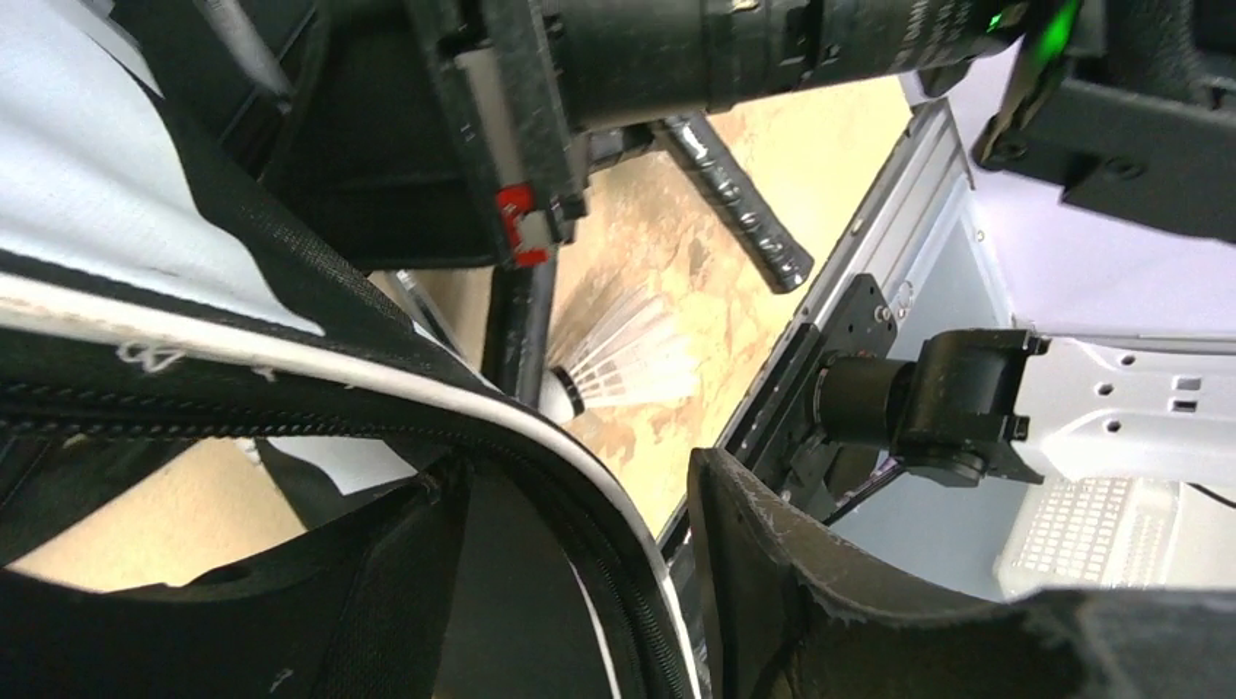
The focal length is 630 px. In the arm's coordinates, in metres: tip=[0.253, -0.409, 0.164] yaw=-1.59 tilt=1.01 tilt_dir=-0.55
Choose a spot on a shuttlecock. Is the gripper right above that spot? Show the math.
Shuttlecock: at (628, 367)
Where the gripper would land: (382, 410)
Gap right in the image ≈ 0.102 m
Gap up in the image ≈ 0.017 m
Image right, in the arm's axes = (cos(yaw), sin(yaw)) = (cos(-1.59), sin(-1.59)) = (-0.019, -1.000)
Image up, in the arm's axes = (-sin(yaw), cos(yaw)) = (1.000, -0.019)
Move = gap right × image right + gap up × image up = 0.102 × (-0.019, -1.000) + 0.017 × (1.000, -0.019) = (0.015, -0.102) m
New position = tip + move = (0.253, -0.409) + (0.015, -0.102) = (0.268, -0.511) m
Length of the move = √(0.015² + (-0.102)²) = 0.103 m
Lined up (within 0.02 m)? 0.103 ≥ 0.02, so no
